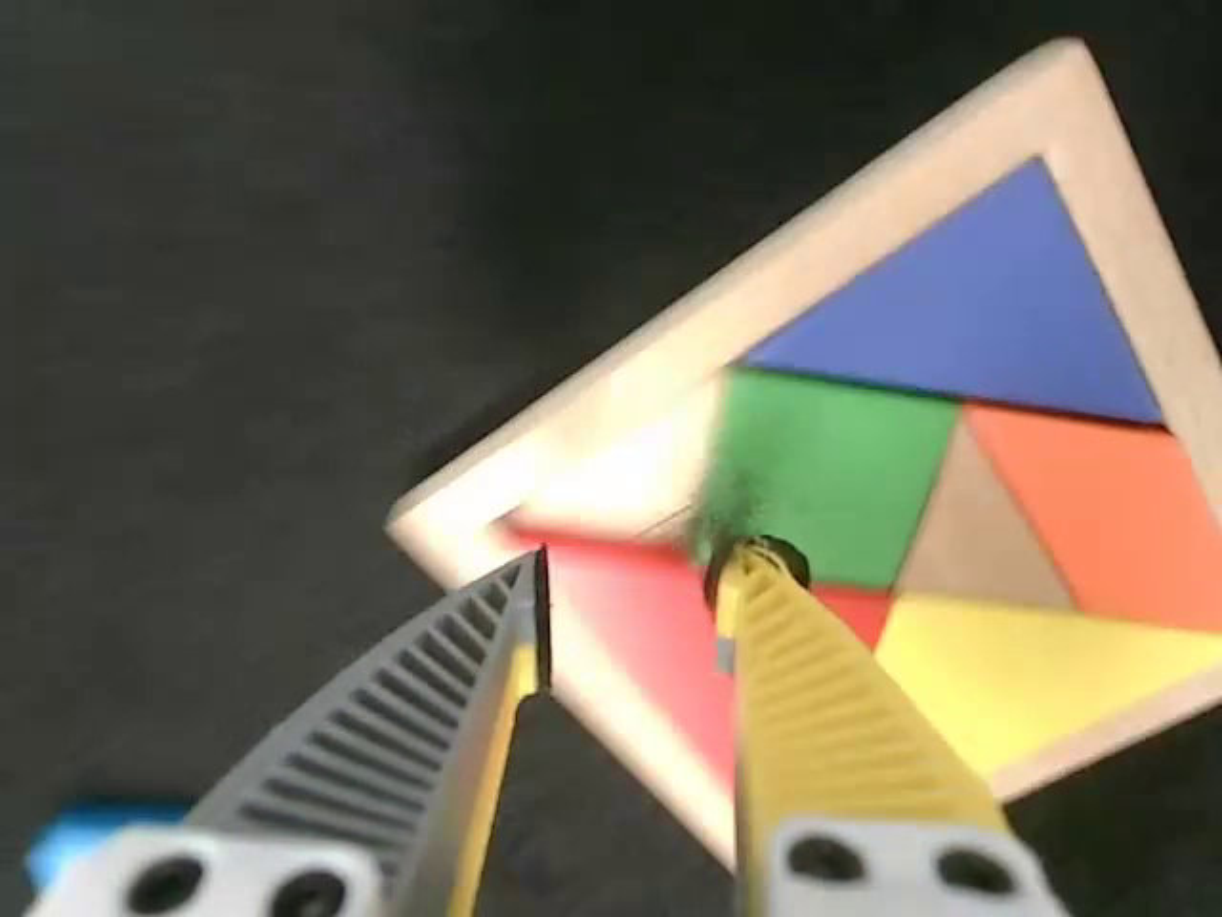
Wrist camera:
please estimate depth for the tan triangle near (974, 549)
The camera sees the tan triangle near (974, 549) at a depth of 142 millimeters.
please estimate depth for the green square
The camera sees the green square at a depth of 134 millimeters.
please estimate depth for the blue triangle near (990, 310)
The camera sees the blue triangle near (990, 310) at a depth of 120 millimeters.
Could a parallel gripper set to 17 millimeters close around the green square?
No.
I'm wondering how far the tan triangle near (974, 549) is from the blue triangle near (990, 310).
The distance separating the blue triangle near (990, 310) and the tan triangle near (974, 549) is roughly 42 millimeters.
